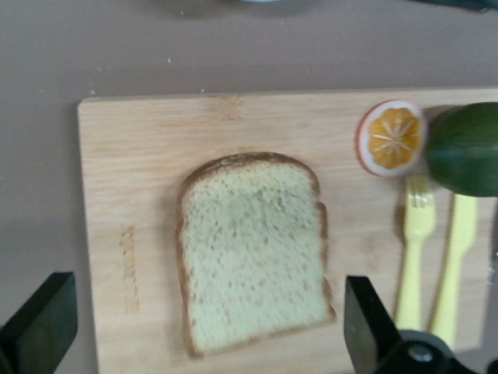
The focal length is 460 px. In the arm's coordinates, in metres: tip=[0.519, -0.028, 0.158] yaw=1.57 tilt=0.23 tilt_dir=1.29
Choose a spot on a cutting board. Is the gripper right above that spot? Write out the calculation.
Cutting board: at (142, 144)
Spot straight below the gripper: (176, 167)
Error right in the picture ~ -0.021 m
Error up in the picture ~ 0.018 m
Picture right, in the arm's axes = (cos(yaw), sin(yaw)) = (cos(1.57), sin(1.57)) = (0.001, 1.000)
Picture up, in the arm's axes = (-sin(yaw), cos(yaw)) = (-1.000, 0.001)
Move = error right * picture right + error up * picture up = -0.021 * (0.001, 1.000) + 0.018 * (-1.000, 0.001) = (-0.018, -0.021) m
Target = tip + move = (0.519, -0.028) + (-0.018, -0.021) = (0.501, -0.049) m
Length of the move = sqrt((-0.018)**2 + (-0.021)**2) = 0.028 m
Lined up (within 0.02 m)? 0.028 >= 0.02, so no
